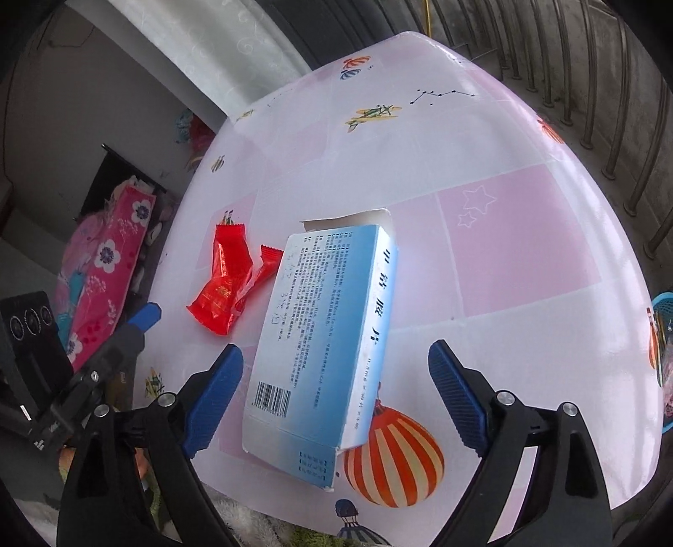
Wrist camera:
nearer to lens (the blue box at <324, 333> / the point at <210, 400>) ... The point at <210, 400>.
relative depth the red wrapper at <223, 286> wrt the point at <180, 407> ... 156 millimeters.
estimated depth of the pink table at <526, 236> ... 123 millimeters.
the point at <439, 371> depth estimate ... 92 millimeters.
camera range to the point at <308, 71> ... 715 millimeters.
the point at <547, 369> depth from viewpoint ... 91 millimeters.
